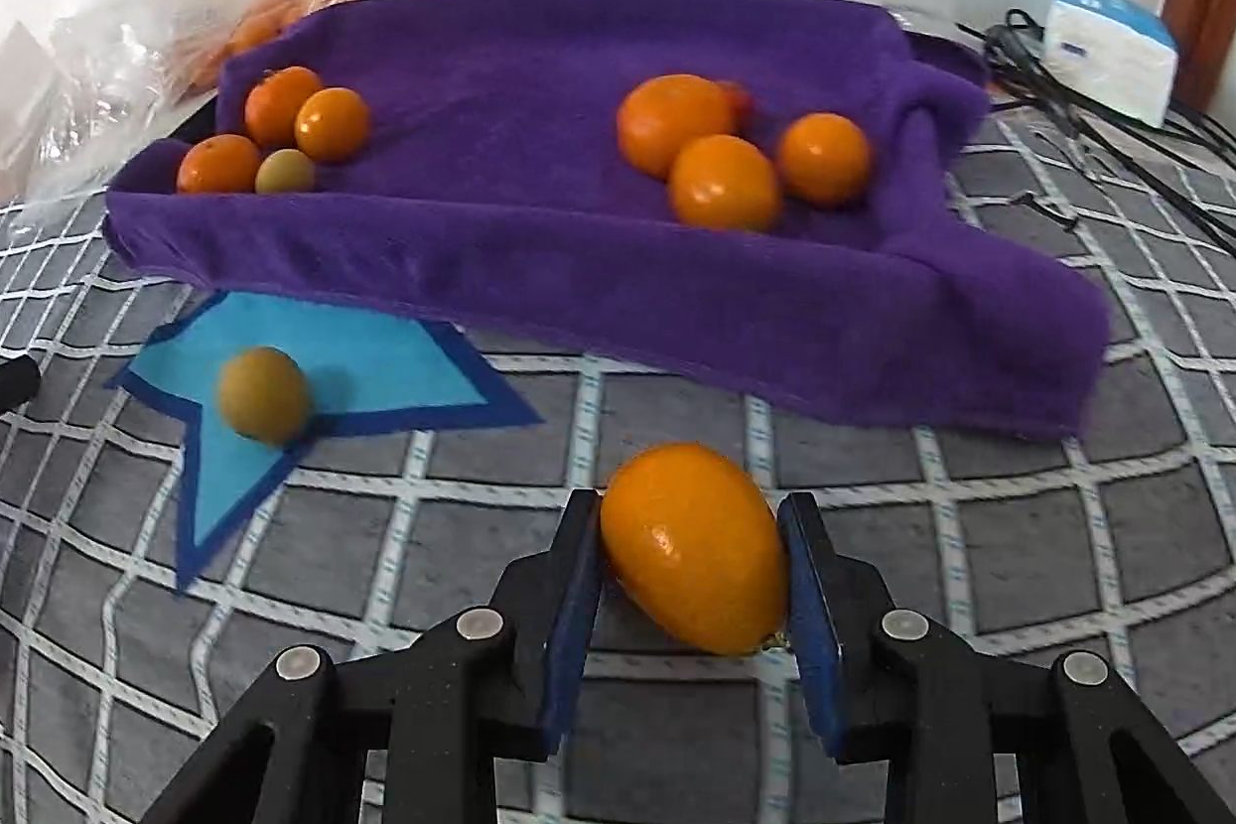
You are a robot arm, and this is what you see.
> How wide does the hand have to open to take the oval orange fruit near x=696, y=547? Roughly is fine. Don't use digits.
Three centimetres
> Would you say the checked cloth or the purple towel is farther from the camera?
The purple towel
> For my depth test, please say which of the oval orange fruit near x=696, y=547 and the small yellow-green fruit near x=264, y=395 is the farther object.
The small yellow-green fruit
